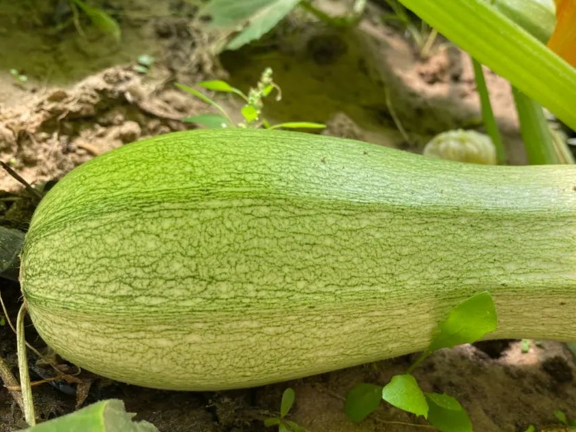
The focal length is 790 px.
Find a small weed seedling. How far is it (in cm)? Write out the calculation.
Position in the image: (407, 385)
Endpoints: (355, 422), (494, 306)
Size in pixels = √((494 − 355)² + (422 − 306)²) = 181 px
True size ≈ 6.0 cm
Depth = focal length × true size / size in pixels = 790 × 6.0 / 181 = 26.2 cm
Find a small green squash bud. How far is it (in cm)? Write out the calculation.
Position in the image: (462, 147)
Endpoints: (426, 145), (496, 151)
Size in pixels = √((496 − 426)² + (151 − 145)²) = 70 px
True size ≈ 3.3 cm
Depth = focal length × true size / size in pixels = 790 × 3.3 / 70 = 37.2 cm
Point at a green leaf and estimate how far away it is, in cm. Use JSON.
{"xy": [239, 6], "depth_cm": 39.5}
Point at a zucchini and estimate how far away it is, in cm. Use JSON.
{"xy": [330, 258], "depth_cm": 25.4}
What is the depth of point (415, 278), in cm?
26.2
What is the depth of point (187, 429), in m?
0.27
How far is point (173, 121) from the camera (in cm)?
35.5
